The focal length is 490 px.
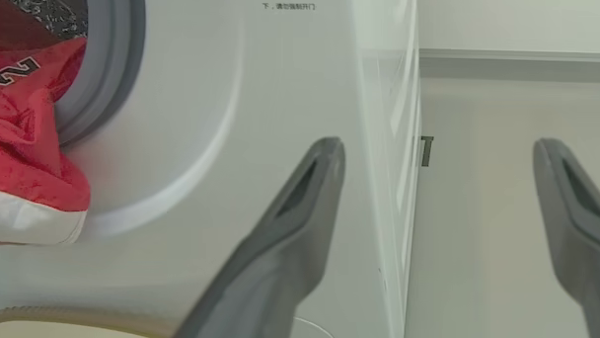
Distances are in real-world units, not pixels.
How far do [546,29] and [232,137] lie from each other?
0.78m

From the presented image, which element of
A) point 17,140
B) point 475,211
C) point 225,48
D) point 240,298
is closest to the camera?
point 240,298

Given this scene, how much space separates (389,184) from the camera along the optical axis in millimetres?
421

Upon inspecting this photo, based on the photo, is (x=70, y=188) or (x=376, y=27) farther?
(x=70, y=188)

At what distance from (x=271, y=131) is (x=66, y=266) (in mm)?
255

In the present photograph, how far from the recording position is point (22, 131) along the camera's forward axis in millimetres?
387

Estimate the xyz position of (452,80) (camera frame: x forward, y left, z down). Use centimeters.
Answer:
(104.3, -33.9, -20.2)

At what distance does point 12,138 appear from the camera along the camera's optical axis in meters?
0.38

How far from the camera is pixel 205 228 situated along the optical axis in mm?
411

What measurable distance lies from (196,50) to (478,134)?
0.66 meters

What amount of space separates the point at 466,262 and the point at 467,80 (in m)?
0.53

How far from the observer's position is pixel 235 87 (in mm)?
323

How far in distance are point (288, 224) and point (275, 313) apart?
0.057 ft

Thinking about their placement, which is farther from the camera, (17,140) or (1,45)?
(1,45)

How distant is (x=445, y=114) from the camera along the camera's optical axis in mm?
940

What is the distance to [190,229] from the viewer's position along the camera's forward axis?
0.41 meters

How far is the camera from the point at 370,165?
13.37 inches

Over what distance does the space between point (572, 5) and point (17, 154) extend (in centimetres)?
88.4

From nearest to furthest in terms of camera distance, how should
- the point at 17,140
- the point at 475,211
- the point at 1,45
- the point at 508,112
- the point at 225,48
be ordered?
the point at 225,48 → the point at 17,140 → the point at 1,45 → the point at 475,211 → the point at 508,112

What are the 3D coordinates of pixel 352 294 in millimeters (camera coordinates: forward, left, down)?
(433, -47, 110)

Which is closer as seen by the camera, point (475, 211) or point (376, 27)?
point (376, 27)

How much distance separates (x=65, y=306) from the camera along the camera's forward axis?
20.68 inches

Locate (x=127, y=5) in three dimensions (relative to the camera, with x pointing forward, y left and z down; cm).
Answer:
(32.0, 10.2, -10.0)
